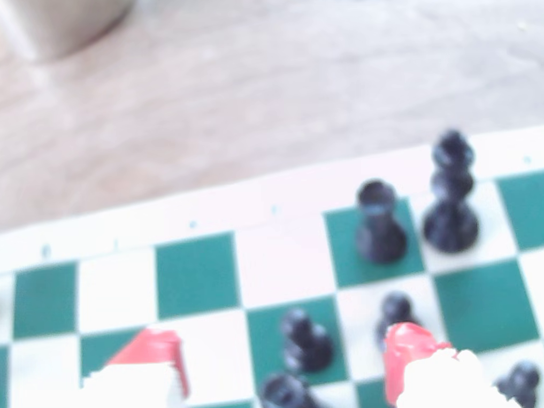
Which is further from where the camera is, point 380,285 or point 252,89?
point 252,89

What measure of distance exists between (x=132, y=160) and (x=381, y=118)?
122mm

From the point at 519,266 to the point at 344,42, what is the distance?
155mm

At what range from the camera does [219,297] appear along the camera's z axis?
268mm

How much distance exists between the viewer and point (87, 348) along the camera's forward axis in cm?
26.5

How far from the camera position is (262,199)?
29.1 cm

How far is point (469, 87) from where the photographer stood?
12.08 inches

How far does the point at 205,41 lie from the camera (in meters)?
0.359

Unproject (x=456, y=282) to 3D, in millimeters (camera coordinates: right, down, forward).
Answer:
(72, 31, 251)

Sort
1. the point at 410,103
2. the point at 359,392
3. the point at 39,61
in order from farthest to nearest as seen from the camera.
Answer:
the point at 39,61 > the point at 410,103 > the point at 359,392

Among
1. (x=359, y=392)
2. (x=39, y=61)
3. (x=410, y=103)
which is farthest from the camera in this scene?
(x=39, y=61)

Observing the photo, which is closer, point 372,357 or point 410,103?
point 372,357

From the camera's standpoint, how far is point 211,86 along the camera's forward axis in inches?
13.30

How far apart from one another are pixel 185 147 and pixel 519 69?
0.171 meters

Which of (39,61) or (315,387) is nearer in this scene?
(315,387)

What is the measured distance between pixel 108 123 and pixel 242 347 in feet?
0.489

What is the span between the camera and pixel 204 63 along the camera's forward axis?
1.142 ft

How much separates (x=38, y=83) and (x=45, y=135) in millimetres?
48

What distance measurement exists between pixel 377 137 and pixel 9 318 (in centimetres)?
19.2

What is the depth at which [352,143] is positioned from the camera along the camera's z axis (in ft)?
0.983

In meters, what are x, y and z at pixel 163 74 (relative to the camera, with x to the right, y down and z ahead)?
(-0.060, -0.071, 0.350)

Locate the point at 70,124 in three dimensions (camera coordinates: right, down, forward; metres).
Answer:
(-0.111, -0.044, 0.344)

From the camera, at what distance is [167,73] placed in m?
0.350
